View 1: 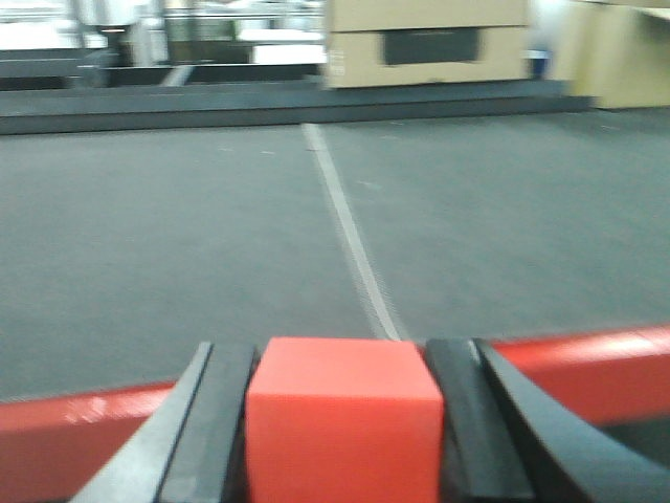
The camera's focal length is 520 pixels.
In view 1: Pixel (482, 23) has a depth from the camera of 55.5 inches.
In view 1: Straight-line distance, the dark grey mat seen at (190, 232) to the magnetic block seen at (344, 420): 28.3 inches.
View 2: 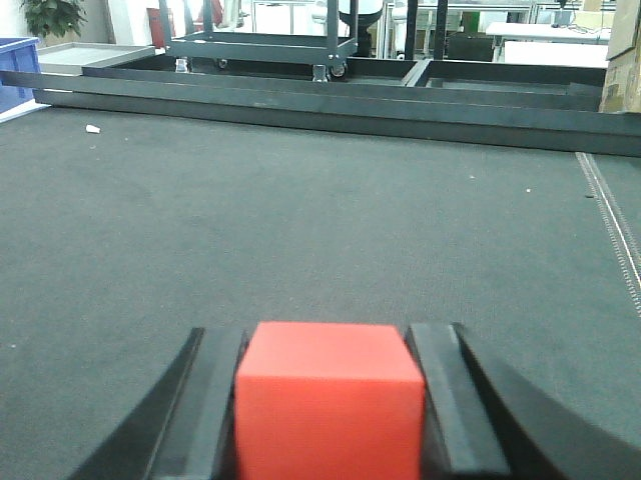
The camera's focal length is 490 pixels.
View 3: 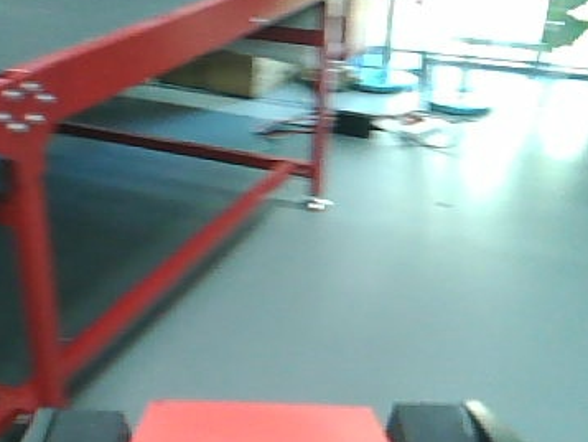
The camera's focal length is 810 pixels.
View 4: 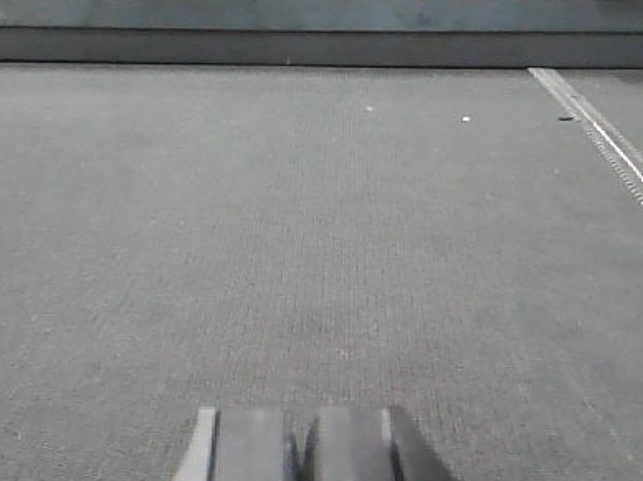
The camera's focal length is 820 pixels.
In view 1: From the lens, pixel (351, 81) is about 54.1 inches away.
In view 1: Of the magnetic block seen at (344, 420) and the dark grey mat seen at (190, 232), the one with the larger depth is the dark grey mat.
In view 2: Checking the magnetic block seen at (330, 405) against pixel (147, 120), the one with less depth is the magnetic block seen at (330, 405).
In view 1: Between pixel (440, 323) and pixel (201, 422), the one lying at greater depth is pixel (440, 323).
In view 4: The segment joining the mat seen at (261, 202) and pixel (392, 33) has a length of 16.8 inches.
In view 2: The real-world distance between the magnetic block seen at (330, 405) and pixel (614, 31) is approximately 51.4 inches.
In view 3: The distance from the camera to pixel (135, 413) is 67.7 inches.
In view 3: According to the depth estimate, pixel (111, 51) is 43.9 inches from the camera.
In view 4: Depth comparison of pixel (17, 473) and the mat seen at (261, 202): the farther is the mat seen at (261, 202).
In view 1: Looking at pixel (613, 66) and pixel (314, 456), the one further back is pixel (613, 66).
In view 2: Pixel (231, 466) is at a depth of 3.3 inches.
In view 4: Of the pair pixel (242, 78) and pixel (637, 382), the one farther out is pixel (242, 78).
